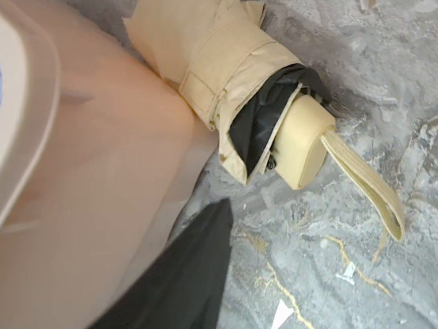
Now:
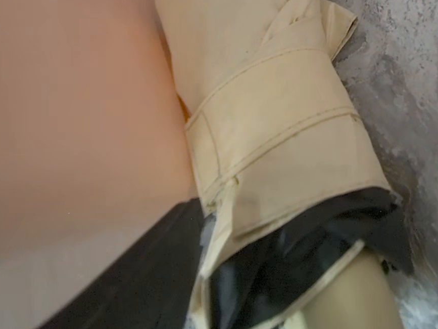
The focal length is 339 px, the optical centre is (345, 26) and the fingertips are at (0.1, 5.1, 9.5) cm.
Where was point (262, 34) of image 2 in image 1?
[214, 18]
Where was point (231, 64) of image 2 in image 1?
[201, 37]
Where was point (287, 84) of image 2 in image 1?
[238, 34]
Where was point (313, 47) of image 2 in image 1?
[245, 18]
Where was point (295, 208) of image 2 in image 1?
[260, 83]
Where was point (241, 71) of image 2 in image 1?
[208, 38]
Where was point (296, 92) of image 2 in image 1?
[245, 36]
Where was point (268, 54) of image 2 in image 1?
[221, 26]
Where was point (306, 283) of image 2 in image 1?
[279, 111]
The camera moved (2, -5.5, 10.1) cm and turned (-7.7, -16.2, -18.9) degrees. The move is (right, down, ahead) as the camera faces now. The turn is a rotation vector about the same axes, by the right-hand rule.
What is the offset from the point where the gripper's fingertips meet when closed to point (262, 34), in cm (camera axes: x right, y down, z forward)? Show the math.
Match in image 1: (214, 18)
Lens distortion: small
Corrected for the turn = (214, 18) rotated by (7.7, 16.2, 18.9) degrees = (329, -51)
Parallax in y = -51 - 34 = -85 px
Pixels from centre = -51 - 26 = -77 px
Depth = (focal length * move down - pixels from centre * move ahead) / parallax = (339 * (-5.5) - (-77) * 10.1) / (-85) = (-1864.5 - (-777.7)) / (-85) = -1086.8 / (-85) = 12.8 cm
Right of the camera = (x - centre x) * depth / focal length = (262 - 345) * 12.8 / 339 = -3.1 cm
Down from the camera = (y - centre y) * depth / focal length = (34 - 26) * 12.8 / 339 = 0.3 cm
Offset = (right, down, depth) - fingertips = (-3.1, 0.3, 12.8) - (0.1, 5.1, 9.5) = (-3.2, -4.8, 3.3) cm
Between the fingers? no
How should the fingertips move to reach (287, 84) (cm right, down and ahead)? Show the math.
Match in image 1: (238, 34)
Lens distortion: small
Corrected for the turn = (238, 34) rotated by (7.7, 16.2, 18.9) degrees = (345, -29)
Parallax in y = -29 - 84 = -113 px
Pixels from centre = -29 - 26 = -55 px
Depth = (focal length * move down - pixels from centre * move ahead) / parallax = (339 * (-5.5) - (-55) * 10.1) / (-113) = (-1864.5 - (-555.5)) / (-113) = -1309 / (-113) = 11.6 cm
Right of the camera ≈ -2.0 cm
Down from the camera ≈ 1.8 cm
Offset = (right, down, depth) - fingertips = (-2.0, 1.8, 11.6) - (0.1, 5.1, 9.5) = (-2.1, -3.3, 2.1) cm
Between the fingers? no
